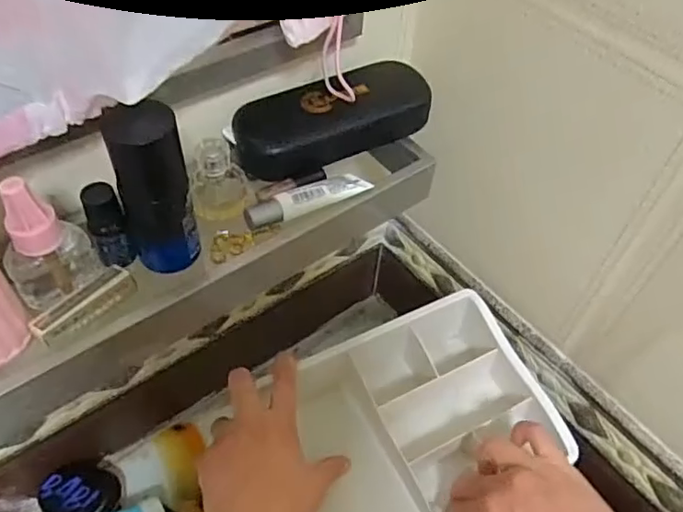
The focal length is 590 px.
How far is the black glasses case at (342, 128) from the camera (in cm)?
46.5
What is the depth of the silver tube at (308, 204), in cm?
43.2
